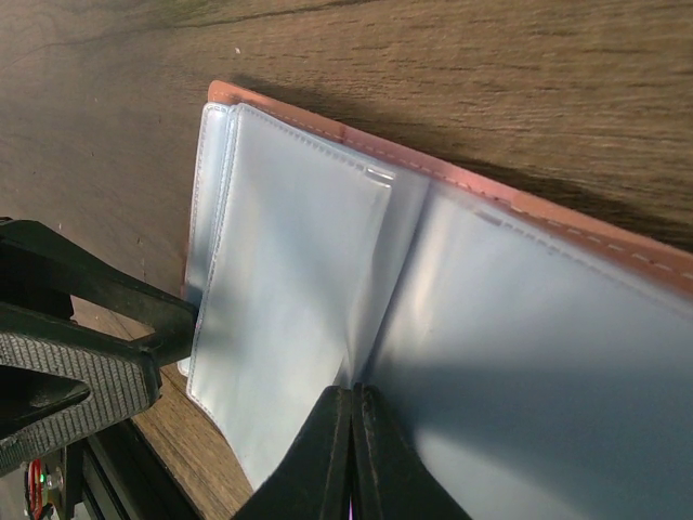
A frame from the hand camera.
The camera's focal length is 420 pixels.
Query: Tell me how far into the scene pixel (501, 161) sits, measured from the camera. I need it in m.
Result: 0.076 metres
Query: Going by depth from the camera, is pixel (73, 90) the nearer one relative to pixel (393, 304)? True or false?
Result: false
Query: checking depth order, pixel (400, 256) or pixel (252, 467) nearer the camera?
Result: pixel (400, 256)
